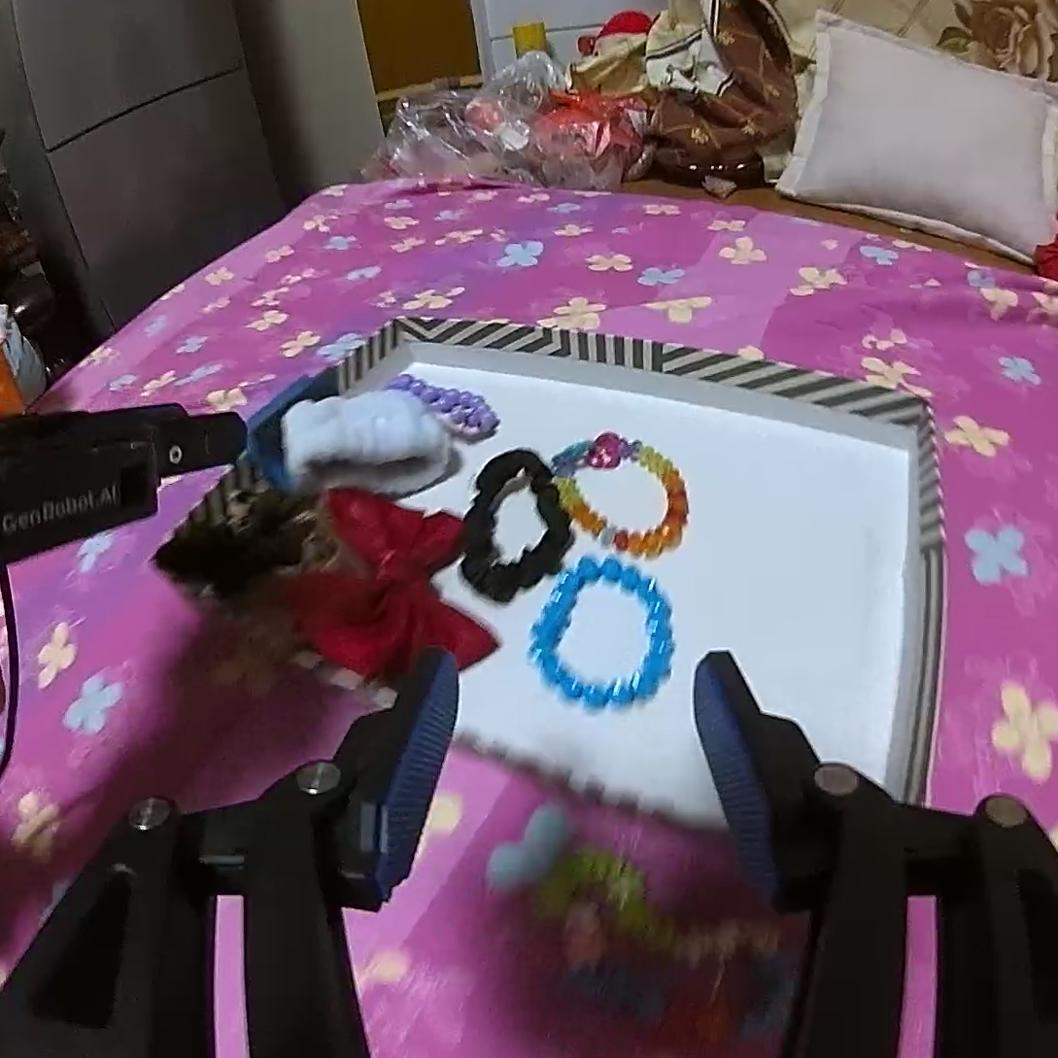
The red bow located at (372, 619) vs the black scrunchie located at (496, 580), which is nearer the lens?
the red bow
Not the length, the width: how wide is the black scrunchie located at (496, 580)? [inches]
2.0 in
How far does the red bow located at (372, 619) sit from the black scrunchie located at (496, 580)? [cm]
5.6 cm
